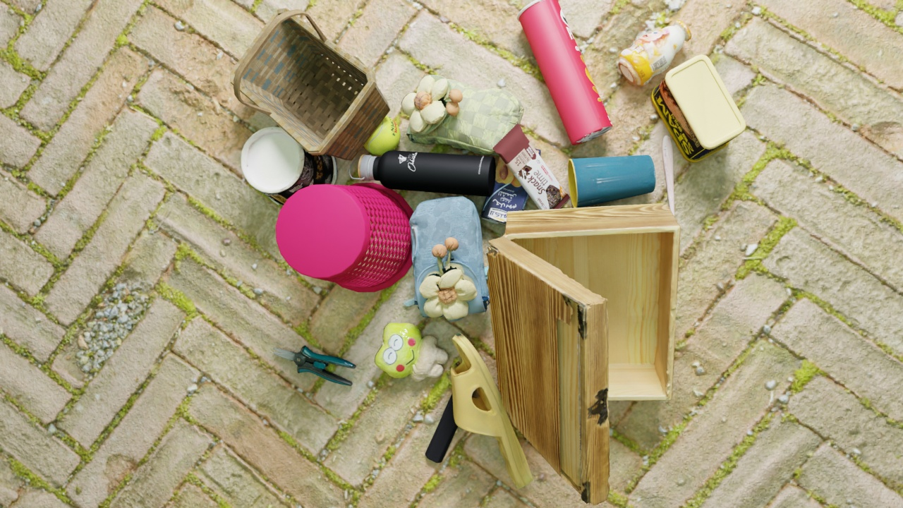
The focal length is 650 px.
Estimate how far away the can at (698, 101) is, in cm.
96.0
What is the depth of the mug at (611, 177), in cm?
99.5
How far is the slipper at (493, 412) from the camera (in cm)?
99.7
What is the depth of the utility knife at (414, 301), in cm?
105.5
